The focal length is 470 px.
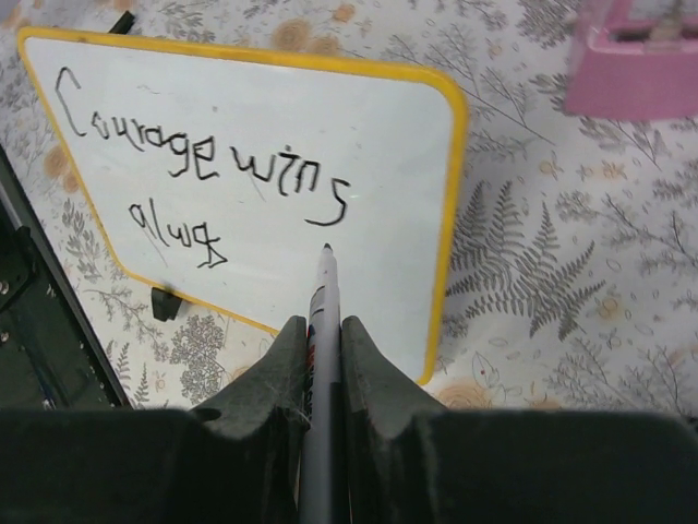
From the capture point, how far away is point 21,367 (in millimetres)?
473

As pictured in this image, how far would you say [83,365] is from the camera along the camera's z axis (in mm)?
450

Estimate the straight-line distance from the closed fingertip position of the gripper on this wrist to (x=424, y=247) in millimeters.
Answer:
112

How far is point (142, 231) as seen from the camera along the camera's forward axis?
14.45 inches

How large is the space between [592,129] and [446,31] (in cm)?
14.4

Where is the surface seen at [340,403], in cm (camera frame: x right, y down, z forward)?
(-0.2, 3.1, 10.3)

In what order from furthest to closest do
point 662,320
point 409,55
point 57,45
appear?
point 409,55 > point 662,320 > point 57,45

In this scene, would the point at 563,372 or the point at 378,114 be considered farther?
the point at 563,372

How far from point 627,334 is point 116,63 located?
0.36 m

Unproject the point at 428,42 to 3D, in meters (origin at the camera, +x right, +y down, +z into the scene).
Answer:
(0.066, -0.185, 0.401)

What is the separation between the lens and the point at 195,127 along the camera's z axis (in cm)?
27.1

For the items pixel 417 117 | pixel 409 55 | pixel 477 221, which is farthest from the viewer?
pixel 409 55

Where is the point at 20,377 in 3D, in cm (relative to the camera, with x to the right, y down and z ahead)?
(-34.4, 12.0, 47.1)

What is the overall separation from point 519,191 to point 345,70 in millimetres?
195

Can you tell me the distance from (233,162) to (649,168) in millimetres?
277

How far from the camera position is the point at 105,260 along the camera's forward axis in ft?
1.54

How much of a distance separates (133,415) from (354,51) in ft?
1.43

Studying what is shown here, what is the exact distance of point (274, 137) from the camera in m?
0.25

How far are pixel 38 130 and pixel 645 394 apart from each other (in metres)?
0.65

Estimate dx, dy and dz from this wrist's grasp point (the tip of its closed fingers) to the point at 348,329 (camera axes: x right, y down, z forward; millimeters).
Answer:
(8, -2, -20)

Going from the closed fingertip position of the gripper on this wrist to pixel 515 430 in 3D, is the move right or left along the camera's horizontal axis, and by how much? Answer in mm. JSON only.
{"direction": "right", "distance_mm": 20}

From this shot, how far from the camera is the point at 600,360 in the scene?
0.32 metres

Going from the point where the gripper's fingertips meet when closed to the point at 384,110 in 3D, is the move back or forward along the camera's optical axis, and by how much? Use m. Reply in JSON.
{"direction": "forward", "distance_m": 0.062}

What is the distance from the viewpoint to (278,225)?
0.29 metres

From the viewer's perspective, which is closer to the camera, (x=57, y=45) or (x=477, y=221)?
(x=57, y=45)

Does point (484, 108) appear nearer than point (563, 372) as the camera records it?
No

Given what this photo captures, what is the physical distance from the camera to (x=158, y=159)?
0.30 m
